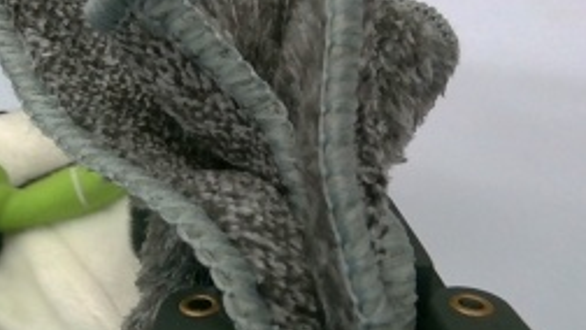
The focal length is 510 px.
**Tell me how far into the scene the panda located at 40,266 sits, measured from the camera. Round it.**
About 0.17 m.

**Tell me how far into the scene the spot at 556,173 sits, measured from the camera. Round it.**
About 0.23 m.

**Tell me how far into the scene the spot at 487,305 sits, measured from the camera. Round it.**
About 0.07 m.

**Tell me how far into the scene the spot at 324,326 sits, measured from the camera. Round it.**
About 0.07 m.

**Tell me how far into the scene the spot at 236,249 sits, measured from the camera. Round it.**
About 0.08 m.

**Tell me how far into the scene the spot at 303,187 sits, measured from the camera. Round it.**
About 0.08 m.

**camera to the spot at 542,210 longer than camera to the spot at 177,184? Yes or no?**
Yes.

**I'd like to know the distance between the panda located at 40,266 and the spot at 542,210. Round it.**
About 0.20 m.

